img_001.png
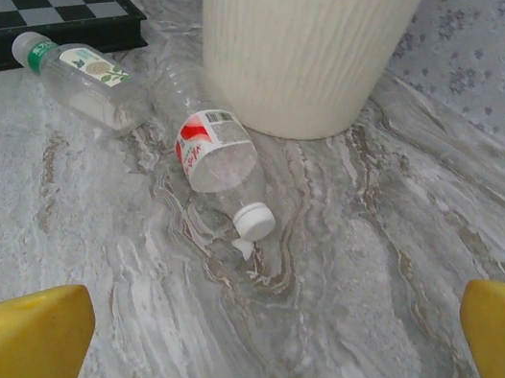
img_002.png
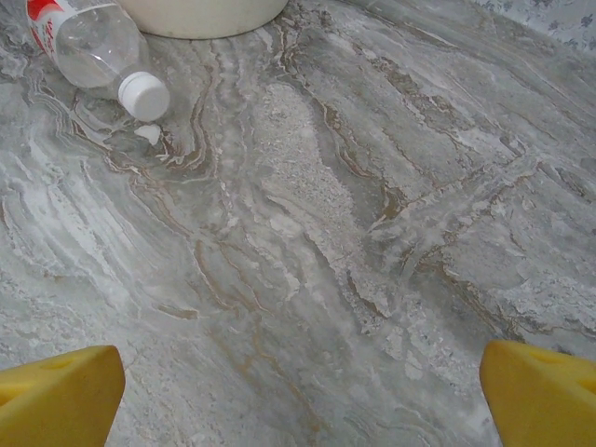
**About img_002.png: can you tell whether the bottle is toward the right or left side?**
Left.

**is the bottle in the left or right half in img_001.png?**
Left.

